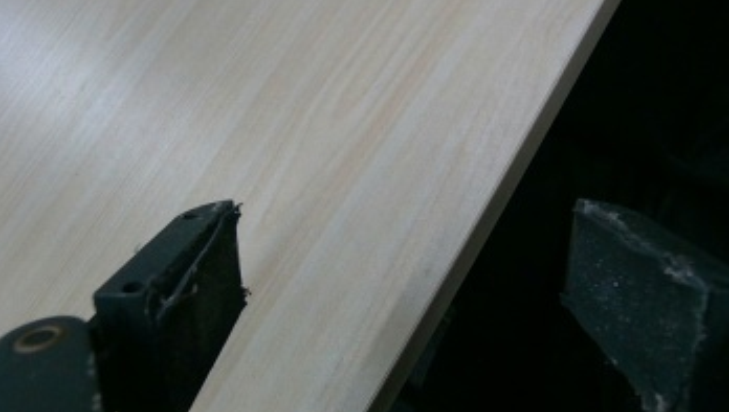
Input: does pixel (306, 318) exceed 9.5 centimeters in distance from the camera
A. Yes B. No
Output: A.
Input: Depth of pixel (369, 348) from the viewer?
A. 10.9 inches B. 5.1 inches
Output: B.
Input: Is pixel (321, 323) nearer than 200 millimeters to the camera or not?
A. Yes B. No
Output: A.
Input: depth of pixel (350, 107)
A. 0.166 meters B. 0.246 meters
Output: A.
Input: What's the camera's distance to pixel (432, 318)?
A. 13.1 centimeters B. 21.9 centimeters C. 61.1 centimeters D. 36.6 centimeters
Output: A.
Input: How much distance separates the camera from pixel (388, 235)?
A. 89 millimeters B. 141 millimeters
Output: B.
